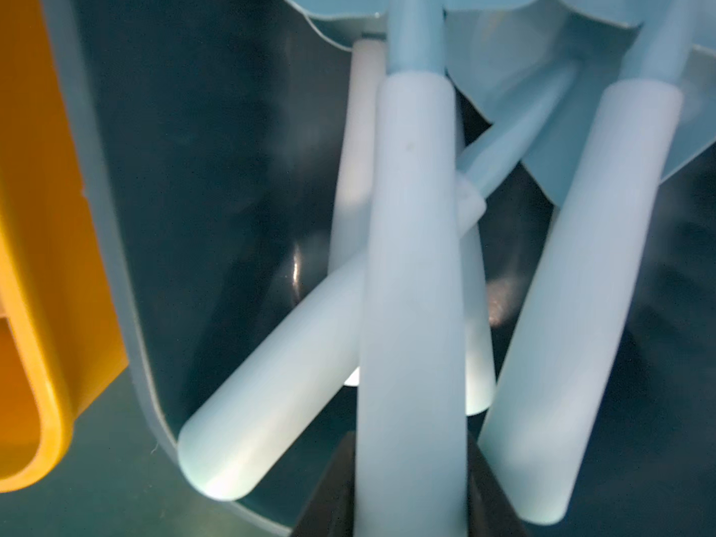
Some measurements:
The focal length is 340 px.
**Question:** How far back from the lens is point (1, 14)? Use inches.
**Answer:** 3.0 in.

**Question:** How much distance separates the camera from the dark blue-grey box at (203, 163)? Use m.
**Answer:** 0.094 m.

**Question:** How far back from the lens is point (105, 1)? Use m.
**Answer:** 0.066 m.

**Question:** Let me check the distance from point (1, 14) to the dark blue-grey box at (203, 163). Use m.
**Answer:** 0.041 m.

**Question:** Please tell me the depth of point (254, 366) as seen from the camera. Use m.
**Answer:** 0.093 m.

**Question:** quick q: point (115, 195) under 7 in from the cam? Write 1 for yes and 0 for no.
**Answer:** 1

